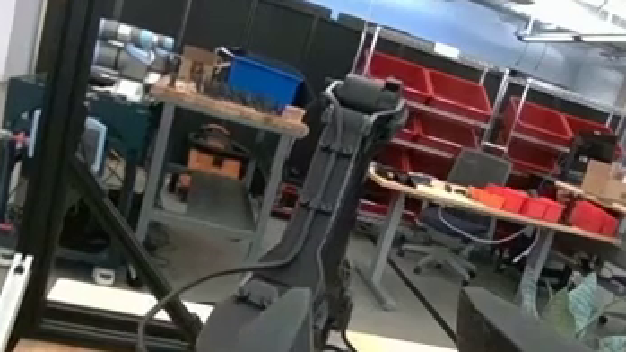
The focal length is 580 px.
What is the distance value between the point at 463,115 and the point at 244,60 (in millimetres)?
2099

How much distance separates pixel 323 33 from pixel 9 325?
424.3 cm

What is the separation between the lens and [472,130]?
14.732 feet

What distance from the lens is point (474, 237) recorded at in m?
3.77

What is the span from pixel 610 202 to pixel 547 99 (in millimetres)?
1558

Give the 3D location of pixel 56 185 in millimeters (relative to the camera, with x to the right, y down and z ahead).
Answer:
(-287, 12, 656)

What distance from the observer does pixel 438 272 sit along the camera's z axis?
4.17 meters

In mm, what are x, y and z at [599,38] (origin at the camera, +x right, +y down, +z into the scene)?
(2594, -1235, 5237)

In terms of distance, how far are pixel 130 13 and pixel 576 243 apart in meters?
3.60

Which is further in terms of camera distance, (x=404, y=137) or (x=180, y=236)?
(x=404, y=137)

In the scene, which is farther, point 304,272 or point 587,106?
point 587,106

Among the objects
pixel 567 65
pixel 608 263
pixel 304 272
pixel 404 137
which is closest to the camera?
pixel 304 272

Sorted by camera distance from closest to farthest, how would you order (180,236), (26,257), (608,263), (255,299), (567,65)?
(255,299)
(26,257)
(180,236)
(608,263)
(567,65)

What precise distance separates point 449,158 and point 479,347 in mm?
4420

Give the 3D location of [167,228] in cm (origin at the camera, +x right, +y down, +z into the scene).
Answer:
(-87.7, 32.4, 352.3)

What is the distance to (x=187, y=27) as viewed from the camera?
4.53m

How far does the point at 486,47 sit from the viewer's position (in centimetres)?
539.7

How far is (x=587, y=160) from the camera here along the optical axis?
4.06m

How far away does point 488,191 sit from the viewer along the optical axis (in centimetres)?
343.2

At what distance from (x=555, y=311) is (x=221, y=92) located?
2442 millimetres

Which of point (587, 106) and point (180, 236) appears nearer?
point (180, 236)

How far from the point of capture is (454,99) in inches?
177.21

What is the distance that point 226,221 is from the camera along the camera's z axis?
3017 mm
